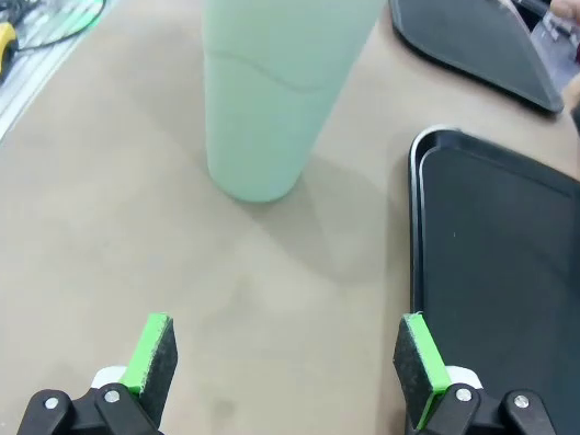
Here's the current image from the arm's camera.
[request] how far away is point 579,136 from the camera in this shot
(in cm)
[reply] approximately 43cm
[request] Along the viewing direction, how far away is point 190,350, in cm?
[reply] approximately 21cm
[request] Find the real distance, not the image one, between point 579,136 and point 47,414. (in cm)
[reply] approximately 60cm
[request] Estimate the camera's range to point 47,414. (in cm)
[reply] approximately 7cm
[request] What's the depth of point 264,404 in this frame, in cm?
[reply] approximately 20cm
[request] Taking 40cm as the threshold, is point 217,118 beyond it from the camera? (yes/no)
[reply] no
